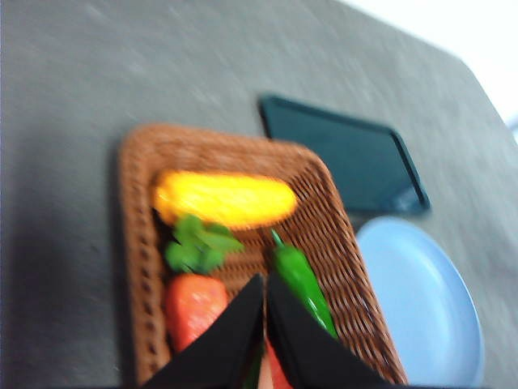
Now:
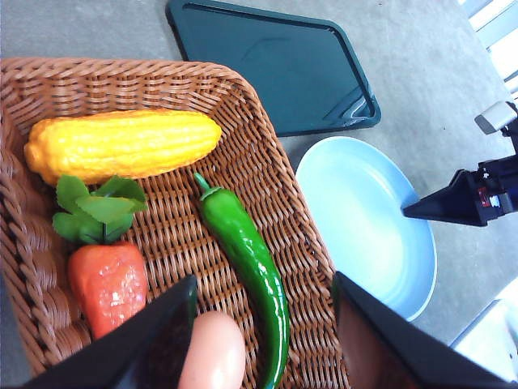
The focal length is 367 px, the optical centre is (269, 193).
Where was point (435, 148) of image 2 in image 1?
[482, 248]
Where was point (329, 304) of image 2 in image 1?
[383, 370]
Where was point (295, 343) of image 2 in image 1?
out of view
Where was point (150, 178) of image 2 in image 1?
[232, 231]
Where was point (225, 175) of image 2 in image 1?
[292, 238]
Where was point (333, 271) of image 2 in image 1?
[388, 337]
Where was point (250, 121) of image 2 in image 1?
[322, 194]
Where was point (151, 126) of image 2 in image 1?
[247, 187]
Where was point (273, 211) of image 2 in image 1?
[334, 274]
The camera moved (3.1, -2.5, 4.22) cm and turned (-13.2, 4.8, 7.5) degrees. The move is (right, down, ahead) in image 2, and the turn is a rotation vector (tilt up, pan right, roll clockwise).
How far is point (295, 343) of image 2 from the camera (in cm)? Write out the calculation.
In image 1: out of view, so can't triangulate
Estimated depth ≈ 29.4 cm
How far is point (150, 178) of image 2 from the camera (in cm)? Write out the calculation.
In image 1: (232, 231)
Lens distortion: small
Corrected for the turn = (232, 231) rotated by (13.2, -4.8, -7.5) degrees = (200, 153)
Shift in x = 200 - 150 = 50 px
Pixels from centre = 200 - 269 = -69 px
Depth = (focal length * move right - pixels from centre * move ahead) / shift = (367 * 3.1 - (-69) * 4.22) / 50 = (1137.7 - (-291.18)) / 50 = 1428.88 / 50 = 28.6 cm
